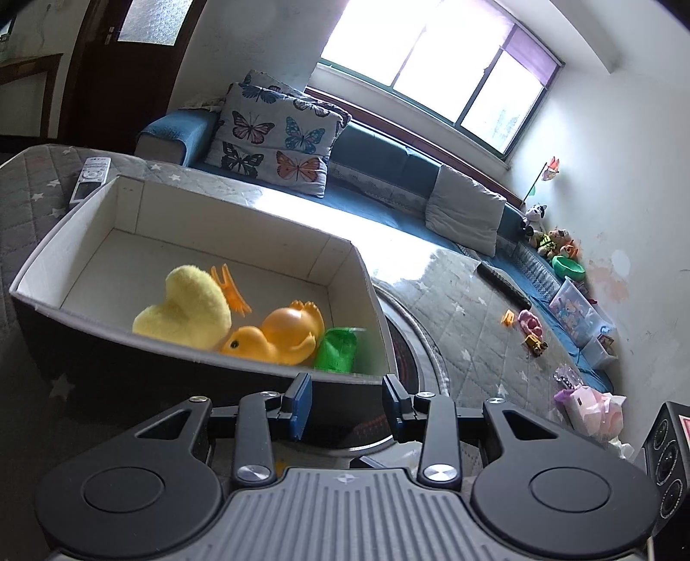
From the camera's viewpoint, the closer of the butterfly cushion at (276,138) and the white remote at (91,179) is the white remote.
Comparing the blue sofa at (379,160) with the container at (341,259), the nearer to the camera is the container.
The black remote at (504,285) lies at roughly 69 cm from the camera.
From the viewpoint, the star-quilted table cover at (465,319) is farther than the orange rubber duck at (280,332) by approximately 25 cm.
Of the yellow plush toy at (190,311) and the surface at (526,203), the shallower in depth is the yellow plush toy at (190,311).
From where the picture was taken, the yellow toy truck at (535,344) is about 53 cm away.
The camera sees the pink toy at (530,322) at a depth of 60 cm.
